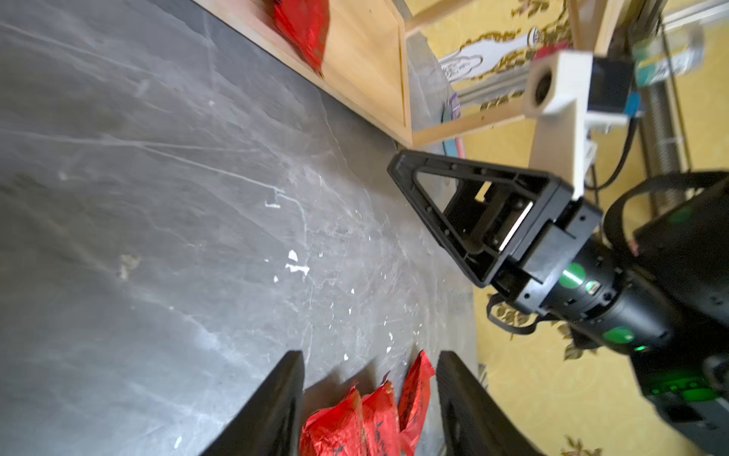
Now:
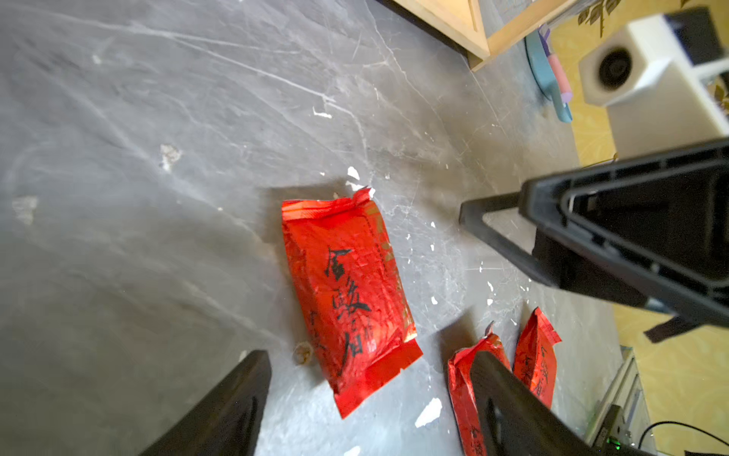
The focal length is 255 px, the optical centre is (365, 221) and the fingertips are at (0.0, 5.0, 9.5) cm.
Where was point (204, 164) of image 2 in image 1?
[160, 267]
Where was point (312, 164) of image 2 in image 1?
[259, 253]
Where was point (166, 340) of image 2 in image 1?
[107, 443]
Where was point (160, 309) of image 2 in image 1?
[103, 414]
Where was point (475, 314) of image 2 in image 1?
[376, 362]
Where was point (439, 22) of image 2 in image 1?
[377, 122]
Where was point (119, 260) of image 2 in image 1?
[67, 375]
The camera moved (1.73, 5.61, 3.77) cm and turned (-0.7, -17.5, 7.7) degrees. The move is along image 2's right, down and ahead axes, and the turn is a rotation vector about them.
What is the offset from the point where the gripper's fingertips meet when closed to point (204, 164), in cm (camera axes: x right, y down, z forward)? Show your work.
Match in image 1: (160, 267)
Lens distortion: small
Without the rotation = (160, 267) rotated by (0.7, 17.5, -7.7) degrees = (272, 275)
Shift in y = 275 - 164 = 111 px
Pixels from centre = 275 - 221 = 54 px
Depth = (focal length * move down - pixels from centre * move ahead) / shift = (255 * 5.61 - 54 * 3.77) / 111 = (1430.55 - 203.58) / 111 = 1226.97 / 111 = 11.1 cm
Right of the camera ≈ -7.1 cm
Down from the camera ≈ -2.3 cm
From the fingertips = (right, down, depth) - fingertips = (-7.1, -2.3, 11.1) - (0.0, 5.0, 9.5) = (-7.1, -7.3, 1.6) cm
Between the fingers? no
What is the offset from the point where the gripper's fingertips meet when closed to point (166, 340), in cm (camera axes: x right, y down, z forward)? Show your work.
Match in image 1: (107, 443)
Lens distortion: small
Without the rotation = (107, 443) rotated by (0.7, 17.5, -7.7) degrees = (255, 417)
Shift in x = 255 - 166 = 89 px
Pixels from centre = 255 - 365 = -110 px
Depth = (focal length * move right - pixels from centre * move ahead) / shift = (255 * 1.73 - (-110) * 3.77) / 89 = (441.15 - (-414.7)) / 89 = 855.85 / 89 = 9.6 cm
Right of the camera ≈ -7.6 cm
Down from the camera ≈ 4.2 cm
From the fingertips = (right, down, depth) - fingertips = (-7.6, 4.2, 9.6) - (0.0, 5.0, 9.5) = (-7.6, -0.8, 0.1) cm
Between the fingers? no
